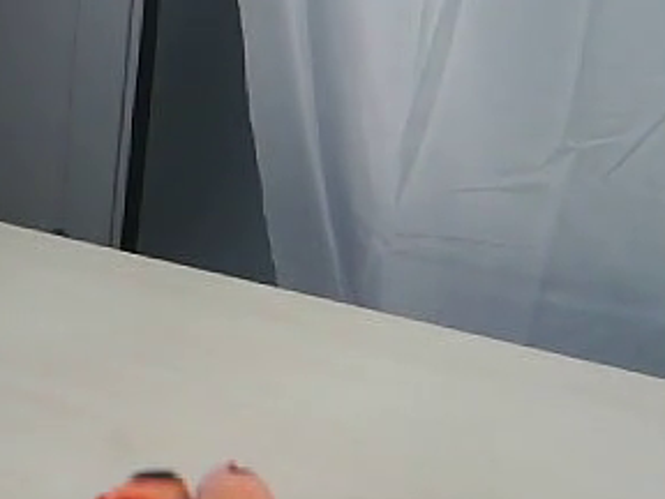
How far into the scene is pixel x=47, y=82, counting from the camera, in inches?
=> 43.8 in, roughly.
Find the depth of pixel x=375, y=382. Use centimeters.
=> Close to 62.9 cm.
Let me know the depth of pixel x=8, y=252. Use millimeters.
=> Somewhere near 701 mm.
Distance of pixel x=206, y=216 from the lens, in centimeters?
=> It's about 112.7 cm away.
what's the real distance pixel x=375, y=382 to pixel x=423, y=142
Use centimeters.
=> About 21.1 cm apart.
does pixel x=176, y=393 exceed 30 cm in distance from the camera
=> yes
